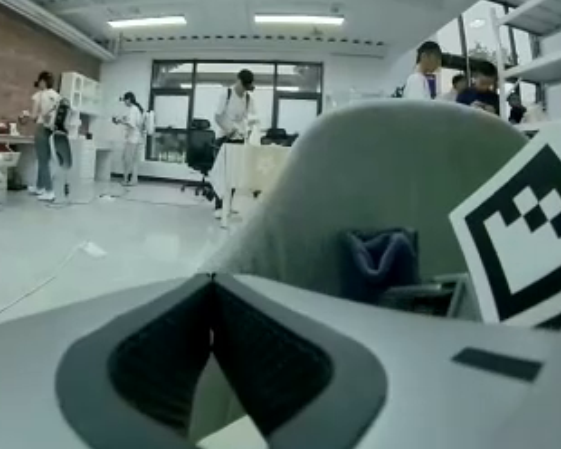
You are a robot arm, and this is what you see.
the surface at 19,60–the surface at 192,245 distance (meters) = 3.7
backrest position in the image = 402,183
sensor-to-surface at 62,0 distance (meters) = 2.2
true distance the cloth near 377,259 to the surface at 266,42 (meters) = 5.2
